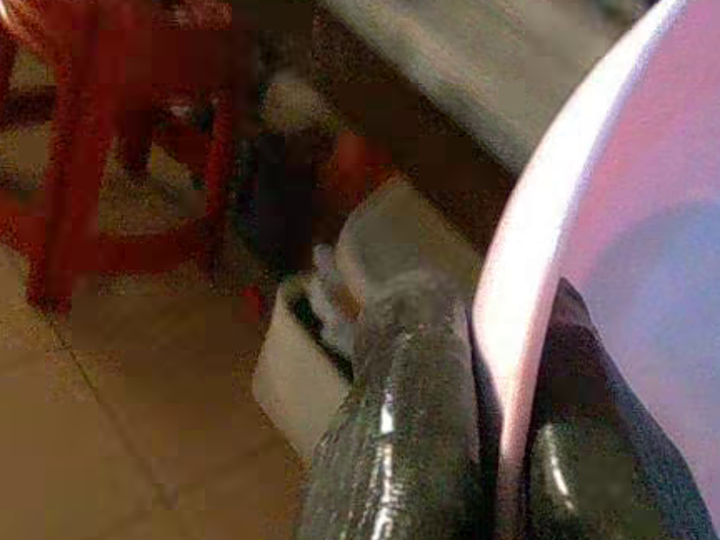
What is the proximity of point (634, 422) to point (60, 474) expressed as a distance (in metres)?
0.936

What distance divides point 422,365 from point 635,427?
0.81 inches

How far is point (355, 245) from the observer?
920mm

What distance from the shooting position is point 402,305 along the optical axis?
74 mm

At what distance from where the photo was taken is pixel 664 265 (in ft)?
0.382

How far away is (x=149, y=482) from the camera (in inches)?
35.34

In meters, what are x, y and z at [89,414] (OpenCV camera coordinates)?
(-0.359, 0.192, 0.931)

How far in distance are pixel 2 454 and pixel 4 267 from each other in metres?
0.300

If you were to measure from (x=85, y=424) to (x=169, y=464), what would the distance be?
12.1 cm

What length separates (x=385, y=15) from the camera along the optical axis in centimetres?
42.4

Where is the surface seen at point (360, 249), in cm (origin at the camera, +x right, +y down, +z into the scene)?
(0.3, -2.9, 92.4)

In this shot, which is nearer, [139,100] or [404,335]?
[404,335]

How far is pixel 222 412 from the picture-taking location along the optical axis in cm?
100.0

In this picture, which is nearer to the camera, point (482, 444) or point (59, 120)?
point (482, 444)

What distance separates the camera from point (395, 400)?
0.062 meters

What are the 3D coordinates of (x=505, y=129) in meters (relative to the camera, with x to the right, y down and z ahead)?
(0.082, -0.079, 0.373)

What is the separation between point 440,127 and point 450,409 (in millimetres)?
376

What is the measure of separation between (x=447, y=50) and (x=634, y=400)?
14.49 inches

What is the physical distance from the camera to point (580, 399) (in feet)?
0.200

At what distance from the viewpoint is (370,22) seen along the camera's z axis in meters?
0.434

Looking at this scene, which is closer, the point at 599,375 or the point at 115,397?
the point at 599,375
